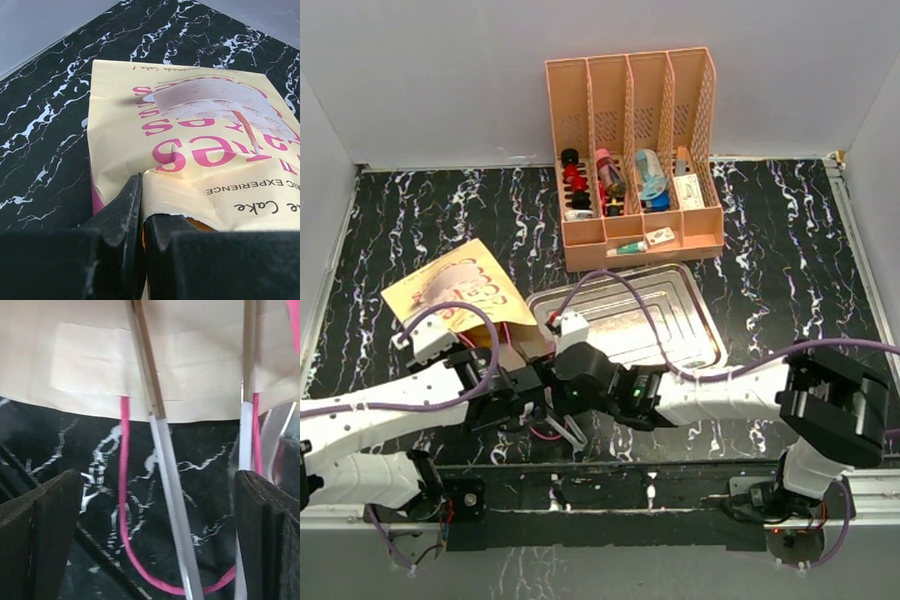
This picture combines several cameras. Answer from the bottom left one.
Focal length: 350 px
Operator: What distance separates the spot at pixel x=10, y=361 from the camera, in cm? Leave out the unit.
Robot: 22.8
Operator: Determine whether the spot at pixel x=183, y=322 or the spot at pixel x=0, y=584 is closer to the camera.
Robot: spot at pixel x=0, y=584
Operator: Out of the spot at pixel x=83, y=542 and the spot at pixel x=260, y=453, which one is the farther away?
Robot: spot at pixel x=83, y=542
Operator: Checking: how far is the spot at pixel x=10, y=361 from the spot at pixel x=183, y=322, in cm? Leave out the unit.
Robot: 11.3
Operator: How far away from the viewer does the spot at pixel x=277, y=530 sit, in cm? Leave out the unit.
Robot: 8.7
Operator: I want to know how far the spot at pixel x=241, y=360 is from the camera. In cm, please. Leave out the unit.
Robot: 19.0
